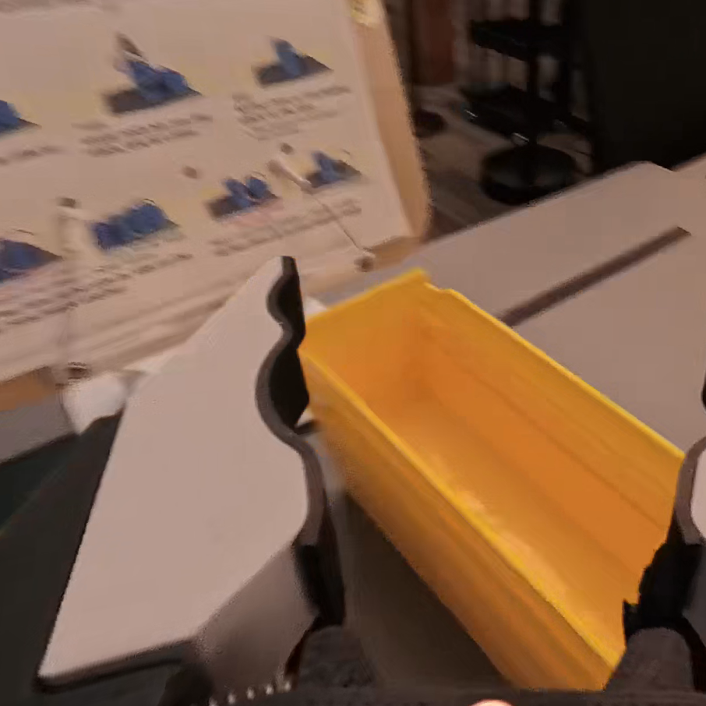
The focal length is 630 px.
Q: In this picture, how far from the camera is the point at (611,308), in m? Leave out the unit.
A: 0.607
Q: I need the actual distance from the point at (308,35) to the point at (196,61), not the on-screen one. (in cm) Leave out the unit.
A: 7.6
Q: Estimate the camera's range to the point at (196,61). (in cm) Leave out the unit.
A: 41.1
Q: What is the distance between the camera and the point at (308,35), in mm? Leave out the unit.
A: 431
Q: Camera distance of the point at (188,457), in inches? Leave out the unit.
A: 3.5
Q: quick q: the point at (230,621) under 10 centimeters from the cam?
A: Yes.
